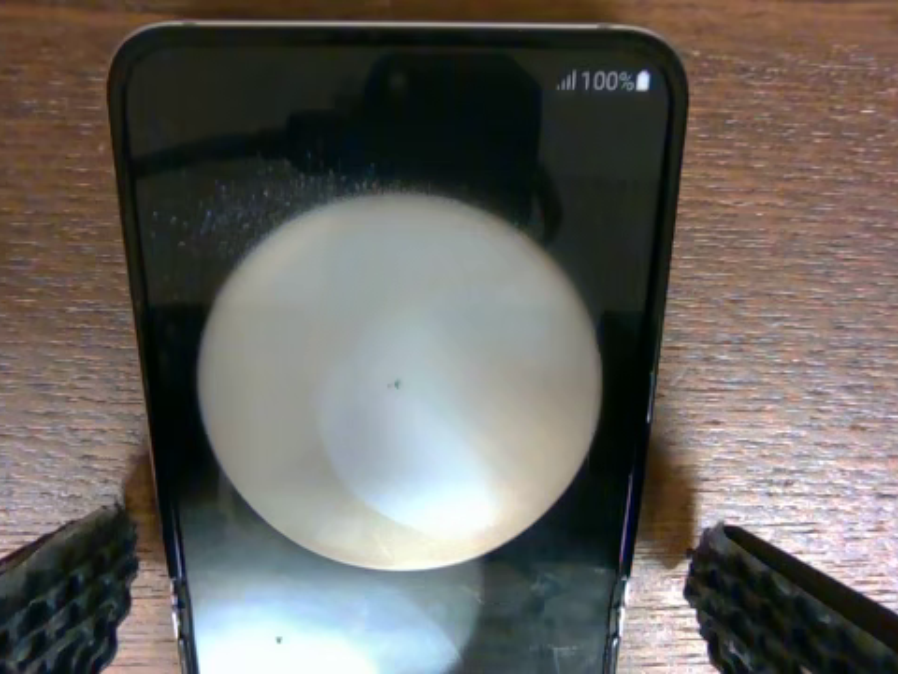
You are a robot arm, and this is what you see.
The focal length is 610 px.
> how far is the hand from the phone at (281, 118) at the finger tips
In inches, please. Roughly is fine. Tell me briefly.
Right now, the phone is 3in from the gripper tips.
